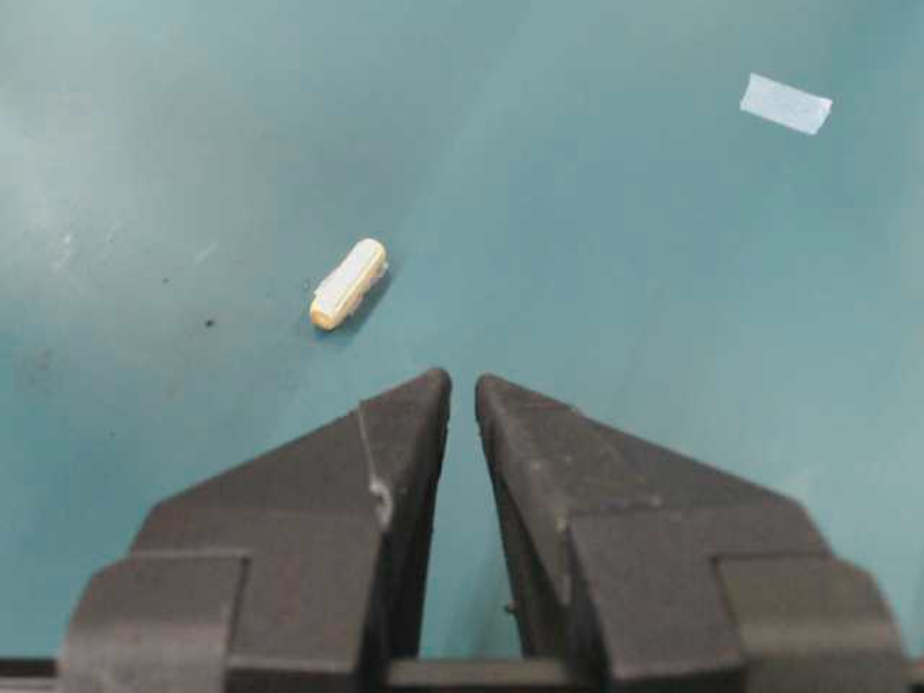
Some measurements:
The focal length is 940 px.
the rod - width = 1cm
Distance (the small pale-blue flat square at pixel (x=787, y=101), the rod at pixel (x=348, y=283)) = 17cm
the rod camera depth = 22cm
